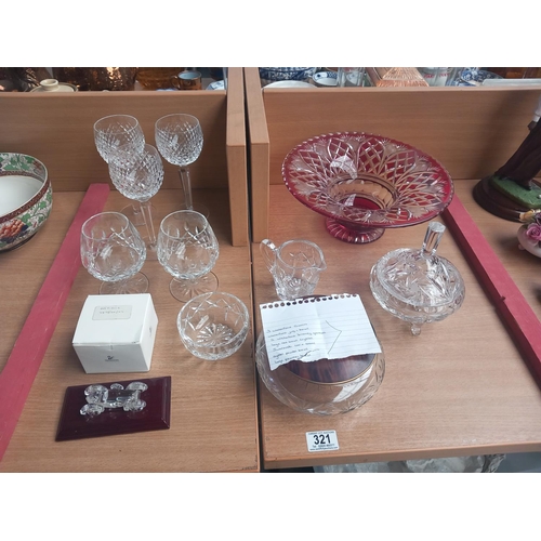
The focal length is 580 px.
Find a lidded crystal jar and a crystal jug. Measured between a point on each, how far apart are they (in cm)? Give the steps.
Lidded crystal jar: at (418, 282), depth ~ 85.5 cm
Crystal jug: at (293, 266), depth ~ 88.1 cm
Offset across the image ~ 18.3 cm
Depth offset = 88.1 - 85.5 = 2.6 cm
Straight-line distance = sqrt(offset across the image**2 + depth offset**2) = sqrt(18.3**2 + 2.6**2) = 18.5 cm
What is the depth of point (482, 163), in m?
1.069
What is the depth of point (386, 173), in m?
0.993
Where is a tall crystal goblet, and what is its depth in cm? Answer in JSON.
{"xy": [139, 182], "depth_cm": 91.5}
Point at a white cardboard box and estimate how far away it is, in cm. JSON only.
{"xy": [116, 333], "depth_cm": 74.5}
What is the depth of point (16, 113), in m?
0.942
